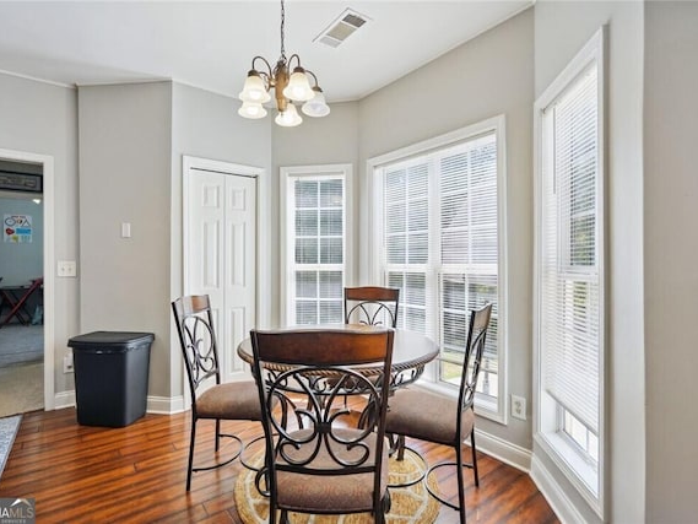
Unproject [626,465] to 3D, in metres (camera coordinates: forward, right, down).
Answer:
(1.25, 0.92, 0.68)

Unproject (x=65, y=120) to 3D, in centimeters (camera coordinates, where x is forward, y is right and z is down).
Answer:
(317, -237, -118)

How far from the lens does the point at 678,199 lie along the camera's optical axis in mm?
1087

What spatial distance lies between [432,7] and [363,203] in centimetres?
154

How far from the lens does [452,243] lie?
8.95 feet

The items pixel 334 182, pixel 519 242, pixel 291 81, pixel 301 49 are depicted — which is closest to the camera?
pixel 291 81

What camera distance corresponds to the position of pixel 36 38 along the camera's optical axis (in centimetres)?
253

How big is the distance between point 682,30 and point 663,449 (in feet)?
3.98

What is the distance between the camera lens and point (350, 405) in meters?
3.19

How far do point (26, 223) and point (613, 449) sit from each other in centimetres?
978

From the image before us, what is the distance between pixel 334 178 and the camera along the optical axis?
11.6 feet

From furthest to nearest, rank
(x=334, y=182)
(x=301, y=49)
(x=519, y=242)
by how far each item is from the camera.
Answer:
(x=334, y=182), (x=301, y=49), (x=519, y=242)

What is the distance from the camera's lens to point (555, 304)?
1.93 meters

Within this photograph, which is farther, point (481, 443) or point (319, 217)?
point (319, 217)

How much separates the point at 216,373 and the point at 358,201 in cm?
186

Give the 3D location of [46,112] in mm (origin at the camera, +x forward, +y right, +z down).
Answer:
(3103, -2483, -1228)

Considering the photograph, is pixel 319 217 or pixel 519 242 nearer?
pixel 519 242

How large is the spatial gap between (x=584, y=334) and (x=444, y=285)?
1185 millimetres

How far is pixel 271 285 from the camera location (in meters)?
3.61

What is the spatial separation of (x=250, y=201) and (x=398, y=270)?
60.6 inches

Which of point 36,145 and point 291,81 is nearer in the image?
point 291,81

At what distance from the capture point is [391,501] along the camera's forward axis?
1846mm

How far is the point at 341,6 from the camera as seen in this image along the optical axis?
7.27ft
